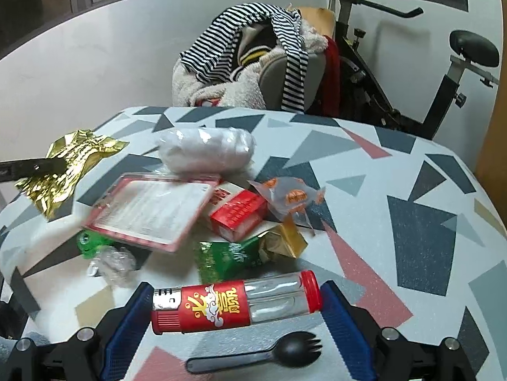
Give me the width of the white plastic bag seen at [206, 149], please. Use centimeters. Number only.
5.4
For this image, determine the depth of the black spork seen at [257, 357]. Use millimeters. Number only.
160
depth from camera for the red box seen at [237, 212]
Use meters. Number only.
0.244
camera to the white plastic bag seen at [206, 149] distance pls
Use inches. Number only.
10.1
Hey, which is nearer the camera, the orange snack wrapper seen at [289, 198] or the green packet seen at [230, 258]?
green packet
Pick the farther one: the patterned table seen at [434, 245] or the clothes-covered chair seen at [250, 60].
clothes-covered chair
